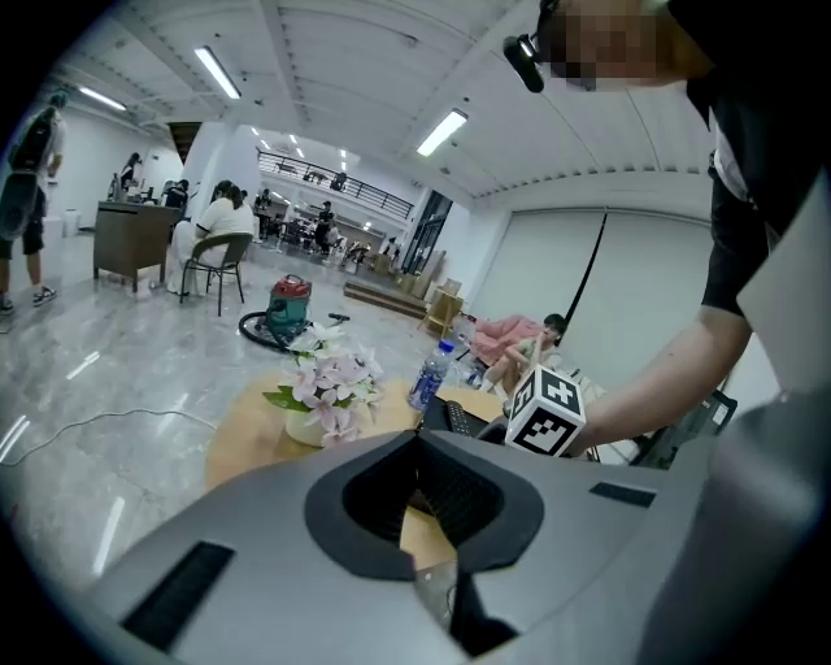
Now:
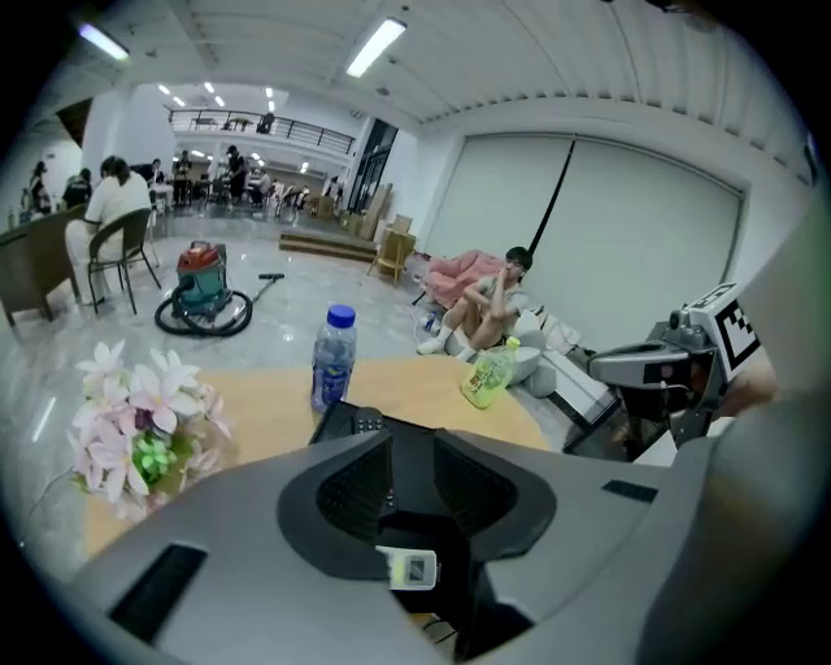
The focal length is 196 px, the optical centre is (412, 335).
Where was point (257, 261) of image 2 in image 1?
[325, 301]
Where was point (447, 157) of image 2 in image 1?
[495, 230]
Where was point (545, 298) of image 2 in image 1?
[581, 362]
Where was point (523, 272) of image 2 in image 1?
[559, 335]
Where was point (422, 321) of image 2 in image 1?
[465, 375]
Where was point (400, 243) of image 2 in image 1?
[450, 304]
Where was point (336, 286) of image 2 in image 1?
[391, 334]
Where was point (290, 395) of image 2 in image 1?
[393, 394]
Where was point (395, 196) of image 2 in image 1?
[447, 262]
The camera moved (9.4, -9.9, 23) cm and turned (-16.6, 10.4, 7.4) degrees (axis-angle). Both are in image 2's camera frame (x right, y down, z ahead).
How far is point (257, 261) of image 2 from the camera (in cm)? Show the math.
Same point in image 1: (325, 301)
Lens distortion: too large to triangulate
Estimated depth ≈ 188.7 cm
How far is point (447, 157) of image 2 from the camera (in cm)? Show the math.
Same point in image 1: (495, 230)
Lens distortion: too large to triangulate
Estimated depth ≈ 236.4 cm
